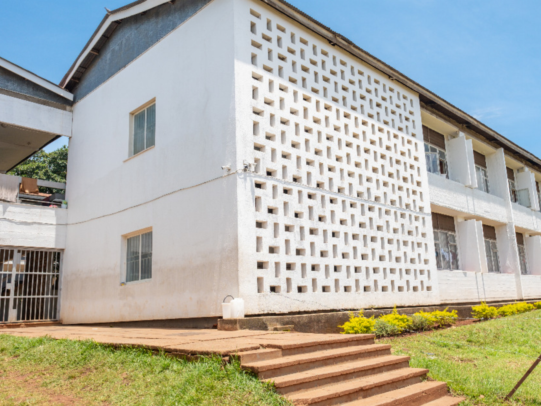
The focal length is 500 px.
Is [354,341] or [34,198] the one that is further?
[34,198]

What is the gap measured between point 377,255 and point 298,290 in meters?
2.46

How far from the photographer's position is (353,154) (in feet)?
35.8

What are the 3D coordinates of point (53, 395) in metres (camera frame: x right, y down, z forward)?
(-2.02, 1.81, 4.92)

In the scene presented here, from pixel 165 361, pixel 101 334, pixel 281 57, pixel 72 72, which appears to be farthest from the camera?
pixel 72 72

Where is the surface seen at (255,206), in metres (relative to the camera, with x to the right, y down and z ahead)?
(-0.25, 0.06, 8.83)

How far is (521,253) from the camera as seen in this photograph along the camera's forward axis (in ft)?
62.7

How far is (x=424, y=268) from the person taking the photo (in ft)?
39.6

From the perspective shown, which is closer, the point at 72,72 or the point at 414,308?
the point at 414,308

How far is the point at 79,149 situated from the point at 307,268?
8136 mm

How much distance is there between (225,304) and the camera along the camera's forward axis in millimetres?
8188

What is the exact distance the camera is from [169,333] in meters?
7.88

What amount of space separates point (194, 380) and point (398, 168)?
8.85m

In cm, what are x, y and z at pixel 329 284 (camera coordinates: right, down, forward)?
(114, 156, 957)

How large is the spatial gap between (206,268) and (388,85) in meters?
7.01

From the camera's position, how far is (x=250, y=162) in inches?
348

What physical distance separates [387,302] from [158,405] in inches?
291

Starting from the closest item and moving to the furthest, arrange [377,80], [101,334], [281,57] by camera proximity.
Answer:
1. [101,334]
2. [281,57]
3. [377,80]

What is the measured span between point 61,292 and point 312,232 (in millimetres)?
7423

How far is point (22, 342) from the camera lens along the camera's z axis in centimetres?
742

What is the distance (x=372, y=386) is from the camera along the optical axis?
16.2 feet

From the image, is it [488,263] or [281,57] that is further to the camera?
[488,263]

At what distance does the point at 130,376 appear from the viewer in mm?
5127
